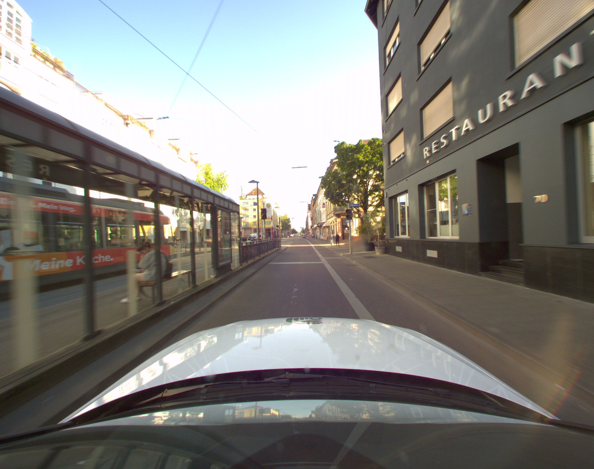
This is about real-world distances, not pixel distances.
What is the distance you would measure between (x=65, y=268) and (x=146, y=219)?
4.29 m

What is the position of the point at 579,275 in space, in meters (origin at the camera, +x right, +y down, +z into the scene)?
(5.12, 0.76, 4.08)

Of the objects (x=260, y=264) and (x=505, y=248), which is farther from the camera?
(x=260, y=264)

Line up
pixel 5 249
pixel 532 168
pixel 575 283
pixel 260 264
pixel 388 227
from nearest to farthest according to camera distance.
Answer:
pixel 575 283, pixel 532 168, pixel 5 249, pixel 260 264, pixel 388 227

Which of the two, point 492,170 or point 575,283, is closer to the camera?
point 575,283

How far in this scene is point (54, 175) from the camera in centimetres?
369

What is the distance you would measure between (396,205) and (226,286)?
10769mm

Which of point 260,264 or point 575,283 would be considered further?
point 260,264

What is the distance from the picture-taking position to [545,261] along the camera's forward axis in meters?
4.69

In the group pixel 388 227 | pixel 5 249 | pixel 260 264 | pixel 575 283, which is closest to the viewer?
pixel 575 283

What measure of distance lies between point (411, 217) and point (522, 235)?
17.2 ft

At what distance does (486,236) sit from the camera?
648 cm

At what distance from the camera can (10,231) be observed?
612cm

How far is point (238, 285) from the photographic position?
6.62 m

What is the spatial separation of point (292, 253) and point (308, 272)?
28.6ft

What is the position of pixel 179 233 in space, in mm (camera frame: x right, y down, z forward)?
(-2625, 16, 4786)

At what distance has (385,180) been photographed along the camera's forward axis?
1338 cm

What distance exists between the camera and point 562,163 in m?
4.38

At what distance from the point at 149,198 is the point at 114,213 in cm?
572

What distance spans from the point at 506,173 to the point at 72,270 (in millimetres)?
14284

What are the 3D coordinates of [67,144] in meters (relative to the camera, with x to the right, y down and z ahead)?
(-2.71, -1.02, 2.58)

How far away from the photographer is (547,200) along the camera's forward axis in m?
4.63

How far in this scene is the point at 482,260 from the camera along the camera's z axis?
21.2ft
